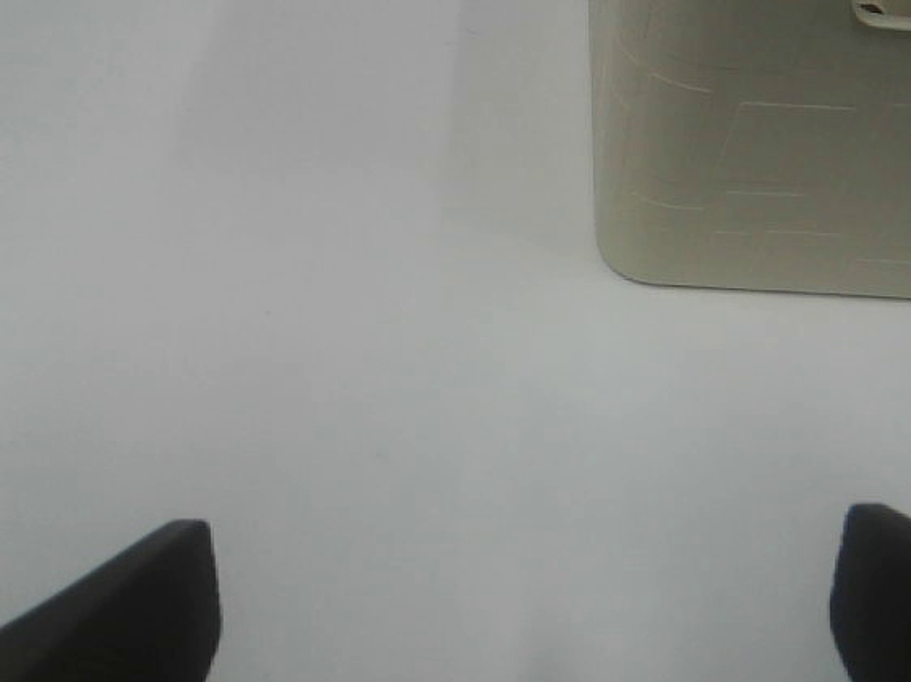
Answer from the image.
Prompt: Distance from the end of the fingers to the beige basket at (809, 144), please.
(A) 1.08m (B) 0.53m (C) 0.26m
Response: C

